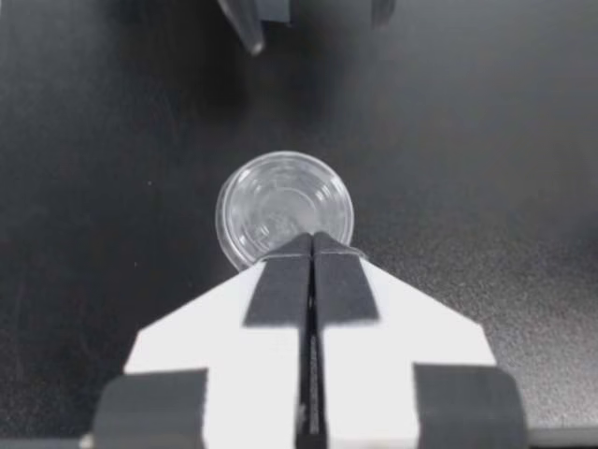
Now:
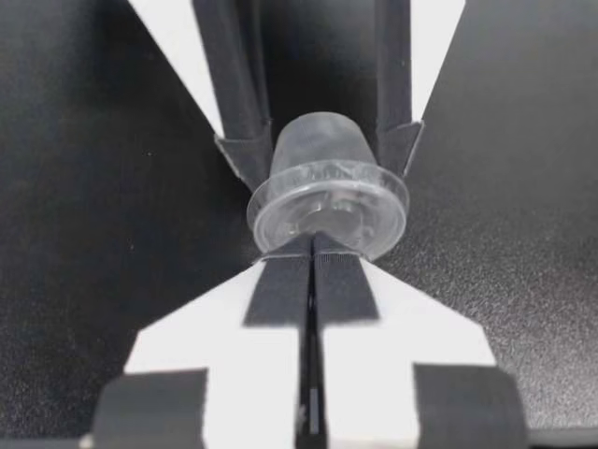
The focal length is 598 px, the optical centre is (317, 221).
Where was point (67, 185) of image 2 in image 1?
[76, 208]
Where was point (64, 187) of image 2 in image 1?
[74, 209]
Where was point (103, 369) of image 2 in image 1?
[109, 370]
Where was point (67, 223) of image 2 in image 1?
[77, 241]
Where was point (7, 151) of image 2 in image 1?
[22, 178]
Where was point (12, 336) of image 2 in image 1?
[31, 340]
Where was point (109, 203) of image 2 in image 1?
[114, 223]
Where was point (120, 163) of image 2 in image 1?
[122, 187]
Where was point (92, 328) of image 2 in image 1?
[101, 333]
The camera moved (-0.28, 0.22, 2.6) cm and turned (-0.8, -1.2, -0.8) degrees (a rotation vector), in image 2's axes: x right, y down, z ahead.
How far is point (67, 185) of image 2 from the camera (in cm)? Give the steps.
In image 1: (76, 208)
Lens distortion: small
Without the rotation = (76, 208) rotated by (0.8, 1.2, 0.8) degrees = (91, 197)
Parallax in x = 91 - 67 = 24 px
Pixels from centre = 91 - 317 = -226 px
Depth = (focal length * move right - pixels from centre * move ahead) / parallax = (598 * (-0.28) - (-226) * 2.6) / 24 = (-167.44 - (-587.6)) / 24 = 420.16 / 24 = 17.5 cm
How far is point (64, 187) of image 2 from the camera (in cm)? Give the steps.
In image 1: (74, 209)
Lens distortion: small
Without the rotation = (74, 209) rotated by (0.8, 1.2, 0.8) degrees = (89, 197)
Parallax in x = 89 - 64 = 25 px
Pixels from centre = 89 - 317 = -228 px
Depth = (focal length * move right - pixels from centre * move ahead) / parallax = (598 * (-0.28) - (-228) * 2.6) / 25 = (-167.44 - (-592.8)) / 25 = 425.36 / 25 = 17.0 cm
